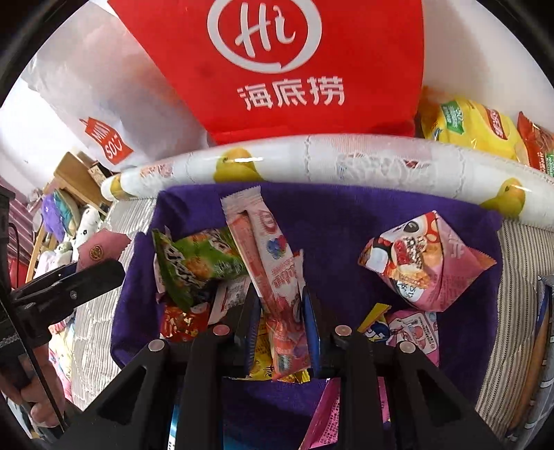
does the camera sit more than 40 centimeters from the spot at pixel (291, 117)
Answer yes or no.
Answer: No.
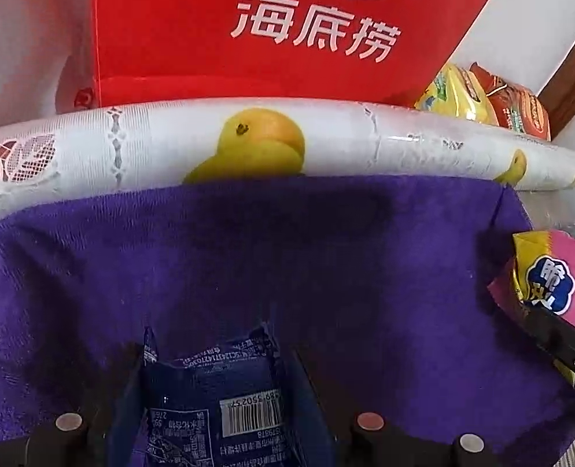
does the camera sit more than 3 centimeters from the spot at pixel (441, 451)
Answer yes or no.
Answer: Yes.
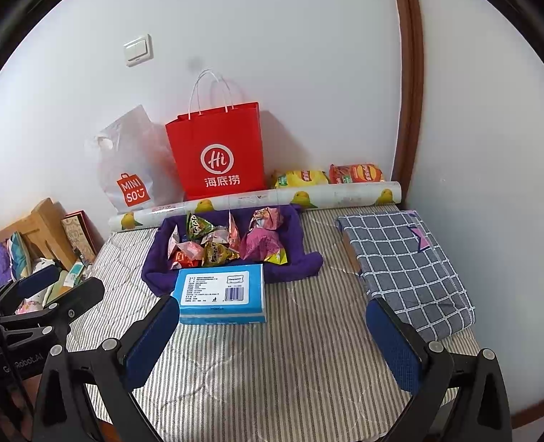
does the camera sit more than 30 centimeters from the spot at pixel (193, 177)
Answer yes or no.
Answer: Yes.
